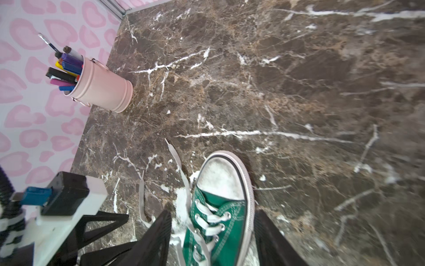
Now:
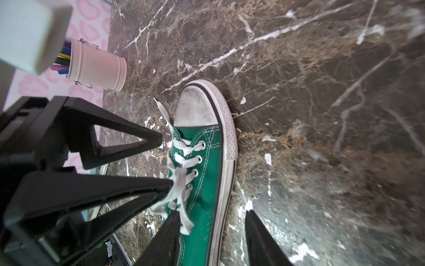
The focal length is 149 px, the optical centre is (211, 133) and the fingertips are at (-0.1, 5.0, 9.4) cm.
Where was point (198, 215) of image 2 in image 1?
out of view
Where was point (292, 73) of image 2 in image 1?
[306, 172]
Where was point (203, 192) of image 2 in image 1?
[221, 258]
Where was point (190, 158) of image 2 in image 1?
[214, 226]
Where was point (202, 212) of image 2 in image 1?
out of view
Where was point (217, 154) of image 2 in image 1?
[240, 226]
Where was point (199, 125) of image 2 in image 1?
[228, 197]
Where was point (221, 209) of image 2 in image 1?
out of view
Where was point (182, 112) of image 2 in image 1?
[211, 180]
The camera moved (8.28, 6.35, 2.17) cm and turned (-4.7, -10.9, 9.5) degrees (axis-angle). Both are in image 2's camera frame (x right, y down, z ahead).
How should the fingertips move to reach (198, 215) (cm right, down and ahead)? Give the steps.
Match in image 1: out of view, so can't triangulate
Depth ≈ 17.4 cm
Right of the camera ≈ -1.6 cm
Down from the camera ≈ 8.9 cm
Offset = (right, down, depth) - fingertips = (-1.6, 8.9, 17.4) - (-0.1, 5.0, 9.4) = (-1.5, 3.9, 8.0) cm
Is that point where the fingertips would close? no
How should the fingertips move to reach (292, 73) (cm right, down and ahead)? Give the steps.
Match in image 1: (306, 172)
Lens distortion: small, but non-square pixels can throw off triangulation
Depth ≈ 14.5 cm
Right of the camera ≈ 7.9 cm
Down from the camera ≈ -5.5 cm
Offset = (right, down, depth) - fingertips = (7.9, -5.5, 14.5) - (-0.1, 5.0, 9.4) = (8.0, -10.5, 5.1) cm
Is that point where the fingertips would close? no
